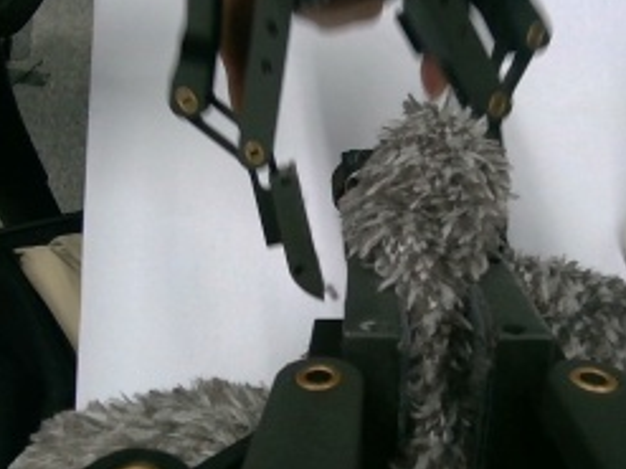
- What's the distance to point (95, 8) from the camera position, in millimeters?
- Around 393mm.
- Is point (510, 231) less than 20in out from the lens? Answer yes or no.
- Yes.
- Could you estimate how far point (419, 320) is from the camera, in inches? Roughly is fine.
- Around 3in.
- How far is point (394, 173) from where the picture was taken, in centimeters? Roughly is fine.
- Around 10cm.
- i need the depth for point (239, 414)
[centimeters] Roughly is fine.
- Around 10cm.
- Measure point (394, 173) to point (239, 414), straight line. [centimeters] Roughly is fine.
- Around 5cm.
